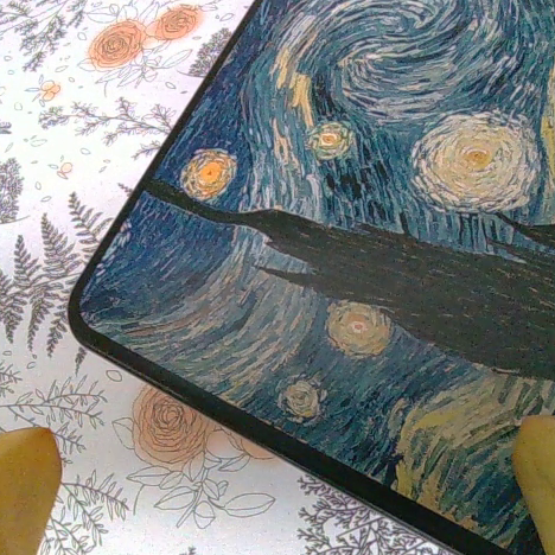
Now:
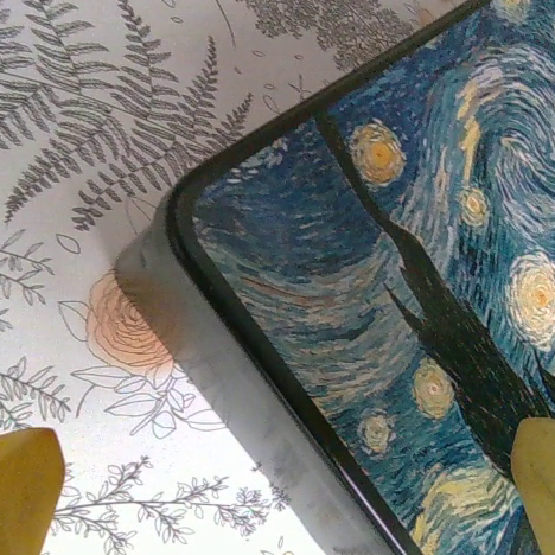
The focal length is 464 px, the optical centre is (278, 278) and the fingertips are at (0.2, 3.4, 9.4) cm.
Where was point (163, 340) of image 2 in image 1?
[192, 435]
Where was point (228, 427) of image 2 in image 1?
[269, 509]
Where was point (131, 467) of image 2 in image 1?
out of view
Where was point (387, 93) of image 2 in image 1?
[200, 125]
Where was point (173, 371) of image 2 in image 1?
[205, 462]
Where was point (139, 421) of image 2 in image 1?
[182, 513]
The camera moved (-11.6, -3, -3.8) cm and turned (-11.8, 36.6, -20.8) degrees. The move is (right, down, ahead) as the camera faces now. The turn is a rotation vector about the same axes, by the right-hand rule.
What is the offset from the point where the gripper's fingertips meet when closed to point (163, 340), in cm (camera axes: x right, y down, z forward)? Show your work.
Same point in image 1: (192, 435)
Lens distortion: small
Without the rotation = (192, 435) rotated by (11.8, -36.6, 20.8) degrees = (-263, 254)
Disparity in x = -263 − 163 = -426 px
Pixels from centre = -263 − 278 = -541 px
Depth = (focal length × move right − pixels from centre × move ahead) / disparity = (464 × (-11.6) − (-541) × (-3.8)) / (-426) = (-5382.4 − 2055.8) / (-426) = -7438.2 / (-426) = 17.5 cm
Right of the camera = (x − centre x) × depth / focal length = (163 − 278) × 17.5 / 464 = -4.3 cm
Down from the camera = (y − centre y) × depth / focal length = (340 − 278) × 17.5 / 464 = 2.3 cm
From the fingertips = (right, down, depth) − fingertips = (-4.3, 2.3, 17.5) − (0.2, 3.4, 9.4) = (-4.5, -1.1, 8.1) cm
Between the fingers? no
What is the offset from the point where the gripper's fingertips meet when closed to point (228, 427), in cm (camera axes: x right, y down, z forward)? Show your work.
Same point in image 1: (269, 509)
Lens distortion: small
Without the rotation = (269, 509) rotated by (11.8, -36.6, 20.8) degrees = (-152, 366)
Disparity in x = -152 − 228 = -380 px
Pixels from centre = -152 − 278 = -430 px
Depth = (focal length × move right − pixels from centre × move ahead) / disparity = (464 × (-11.6) − (-430) × (-3.8)) / (-380) = (-5382.4 − 1634) / (-380) = -7016.4 / (-380) = 18.5 cm
Right of the camera = (x − centre x) × depth / focal length = (228 − 278) × 18.5 / 464 = -2.0 cm
Down from the camera = (y − centre y) × depth / focal length = (427 − 278) × 18.5 / 464 = 5.9 cm
From the fingertips = (right, down, depth) − fingertips = (-2.0, 5.9, 18.5) − (0.2, 3.4, 9.4) = (-2.2, 2.5, 9.1) cm
Between the fingers? no
